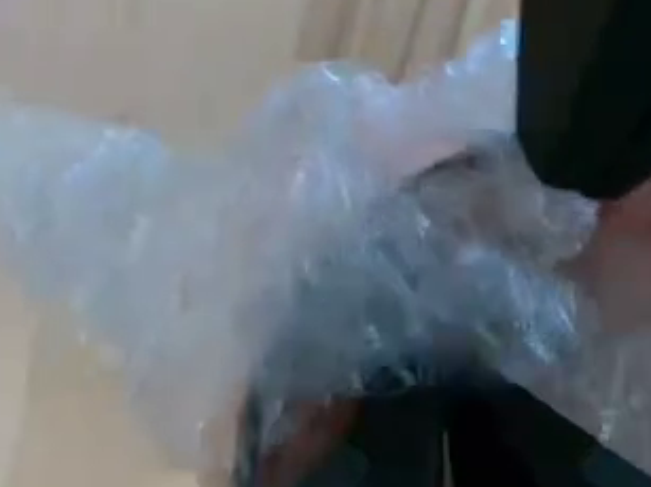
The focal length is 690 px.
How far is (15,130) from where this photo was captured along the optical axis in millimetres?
180

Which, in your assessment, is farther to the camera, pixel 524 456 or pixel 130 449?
pixel 130 449

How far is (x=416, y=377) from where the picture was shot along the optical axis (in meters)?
0.09

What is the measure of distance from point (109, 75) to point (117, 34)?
10 millimetres

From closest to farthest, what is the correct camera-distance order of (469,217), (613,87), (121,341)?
(613,87) < (469,217) < (121,341)

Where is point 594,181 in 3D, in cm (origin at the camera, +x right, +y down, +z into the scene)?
(2.7, -0.6, 6.8)

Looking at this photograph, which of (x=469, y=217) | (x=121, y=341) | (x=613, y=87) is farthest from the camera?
(x=121, y=341)

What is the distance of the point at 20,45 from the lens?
0.18 metres

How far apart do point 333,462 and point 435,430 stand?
0.046ft

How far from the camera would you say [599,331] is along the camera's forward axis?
9.5cm

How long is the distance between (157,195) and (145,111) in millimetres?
22

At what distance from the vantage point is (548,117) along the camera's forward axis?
0.07m

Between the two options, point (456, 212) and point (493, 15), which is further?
point (493, 15)

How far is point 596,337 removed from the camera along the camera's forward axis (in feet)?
0.31

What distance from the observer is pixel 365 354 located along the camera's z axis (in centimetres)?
9.3

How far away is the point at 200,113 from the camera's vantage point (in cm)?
18.1

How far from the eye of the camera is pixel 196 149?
0.594ft

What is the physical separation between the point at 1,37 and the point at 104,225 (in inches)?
2.09

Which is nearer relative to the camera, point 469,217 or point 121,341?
point 469,217

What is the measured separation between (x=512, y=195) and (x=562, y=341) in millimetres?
22

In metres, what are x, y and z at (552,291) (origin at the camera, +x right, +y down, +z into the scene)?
(0.032, 0.007, 0.094)

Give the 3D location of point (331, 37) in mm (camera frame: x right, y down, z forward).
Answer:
(2, -53, 181)
